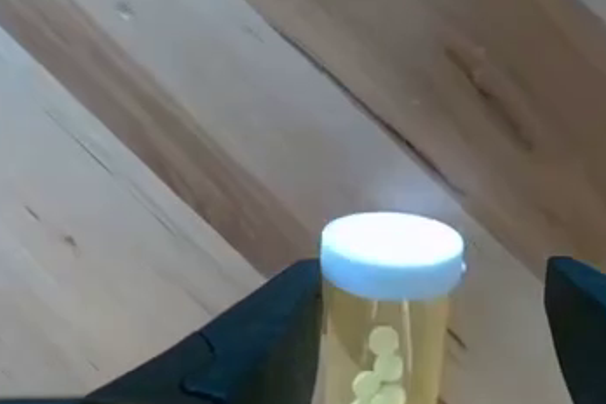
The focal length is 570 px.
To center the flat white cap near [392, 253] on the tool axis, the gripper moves 10 millimetres to the left and 7 millimetres up.
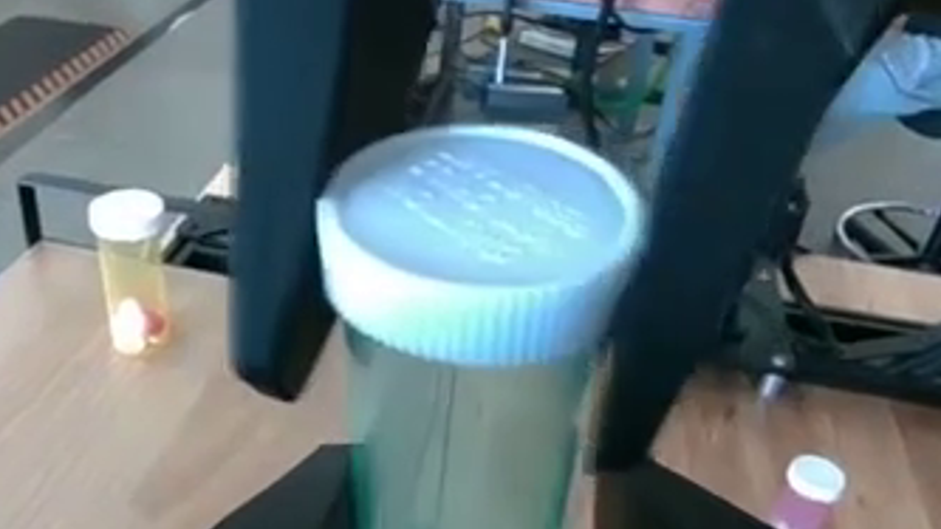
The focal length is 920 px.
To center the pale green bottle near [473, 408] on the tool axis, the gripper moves 4 millimetres to the left and 20 millimetres up.
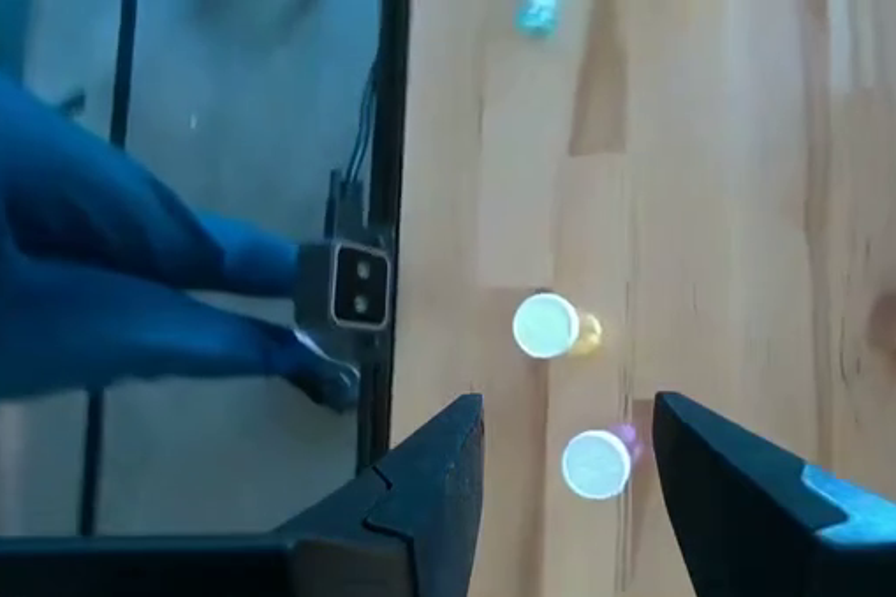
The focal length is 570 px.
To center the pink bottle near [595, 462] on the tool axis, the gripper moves 17 millimetres to the right and 75 millimetres down.
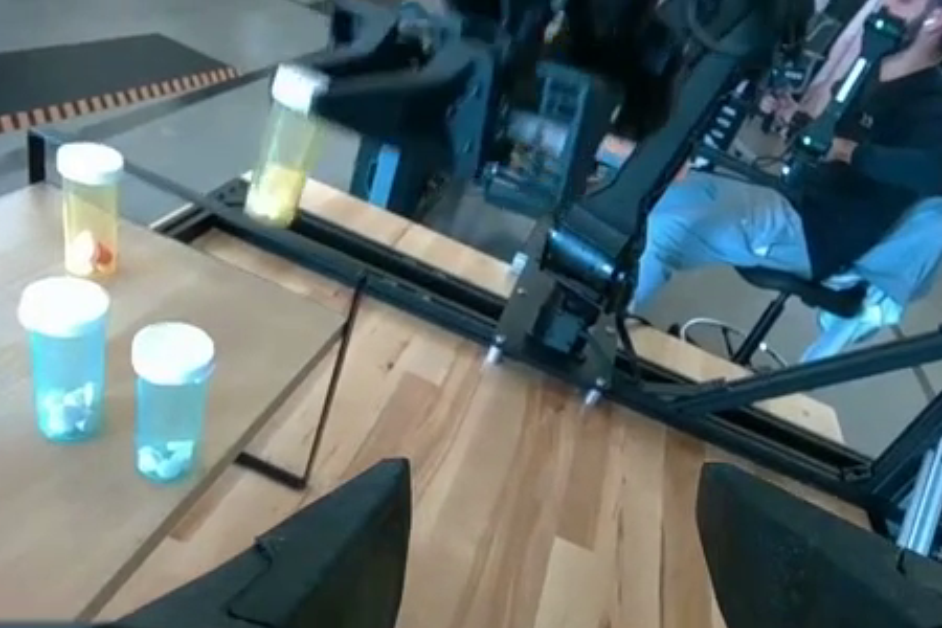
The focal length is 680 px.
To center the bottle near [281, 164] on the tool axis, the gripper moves 110 millimetres to the left and 42 millimetres up.
